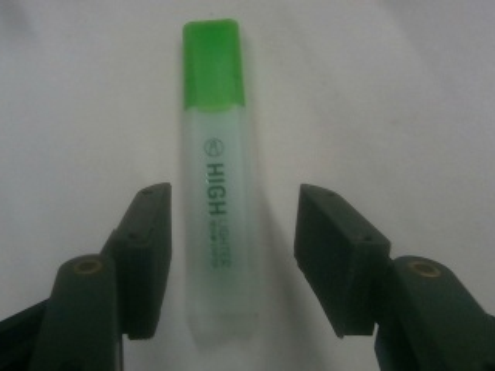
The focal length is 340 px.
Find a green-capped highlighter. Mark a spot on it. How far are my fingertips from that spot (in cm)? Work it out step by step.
Where the fingertips would meet: pixel (230, 204), depth ~ 11.2 cm
Green-capped highlighter: pixel (221, 224), depth ~ 13.3 cm
Forward = object depth - fingertip depth = 13.3 - 11.2 = 2.1 cm
Right of the fingertips ~ -0.2 cm
Down from the fingertips ~ 0.9 cm
Distance = sqrt(forward**2 + right**2 + down**2) = sqrt(2.1**2 + (-0.2)**2 + 0.9**2) = 2.3 cm
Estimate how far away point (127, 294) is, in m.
0.068
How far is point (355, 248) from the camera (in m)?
0.068
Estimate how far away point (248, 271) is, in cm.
13.2
